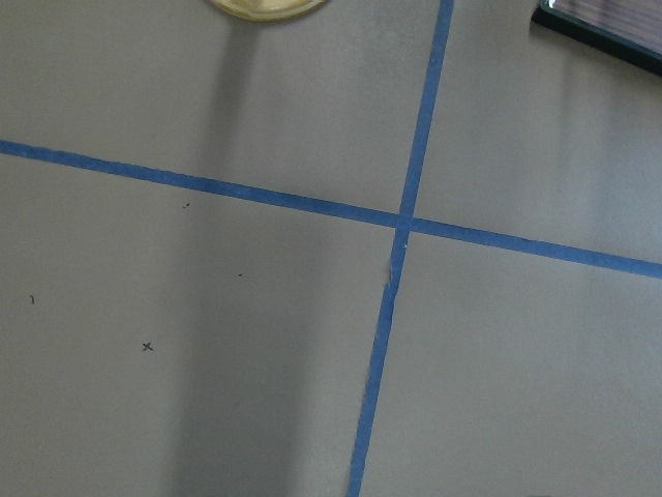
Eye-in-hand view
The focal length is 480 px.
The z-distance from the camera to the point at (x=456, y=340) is fourteen inches.
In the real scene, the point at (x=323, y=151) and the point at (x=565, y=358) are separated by nine inches, point to point.
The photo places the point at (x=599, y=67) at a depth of fourteen inches.
